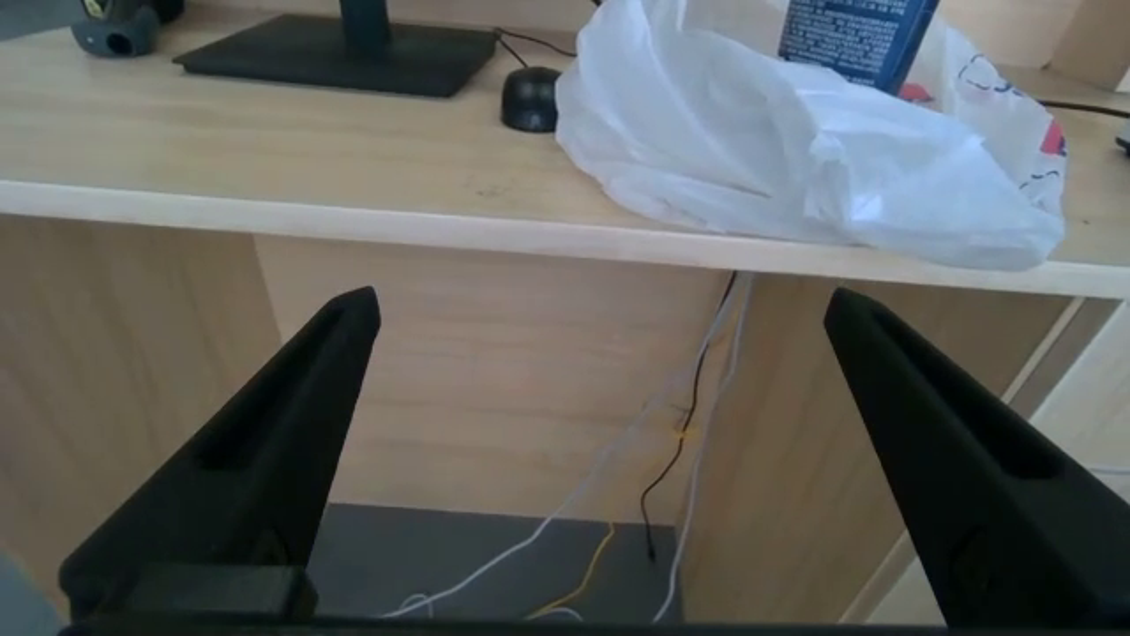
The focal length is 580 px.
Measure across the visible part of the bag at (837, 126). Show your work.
Real size ≈ 28.5 cm
Edges: (556, 86), (1065, 159)
Apparent size = √((1065 − 556)² + (159 − 86)²) = 514 px
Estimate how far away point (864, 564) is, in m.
0.51
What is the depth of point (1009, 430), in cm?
8.8
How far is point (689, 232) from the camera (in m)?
0.29
